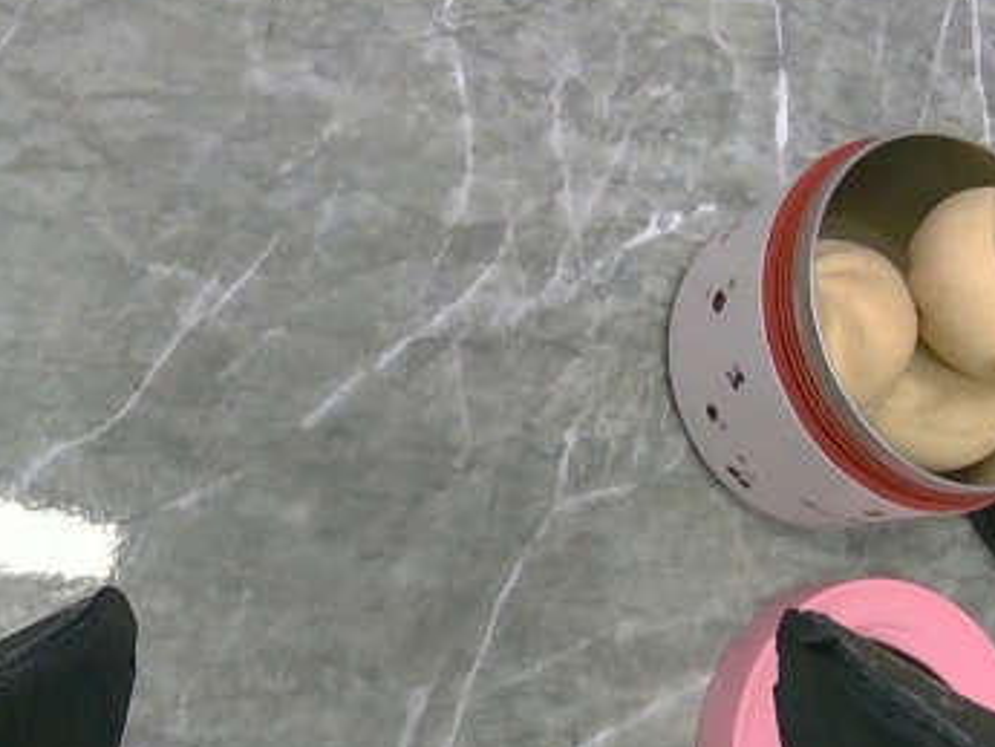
Which way to the pink-trimmed tin seen at column 771, row 416 from the tool tip, left or right? Tell me briefly. Right, no doubt.
Suppose you drive the end effector forward by 0.2m. Would you still come up short of the pink-trimmed tin seen at column 771, row 416? (yes/no) no
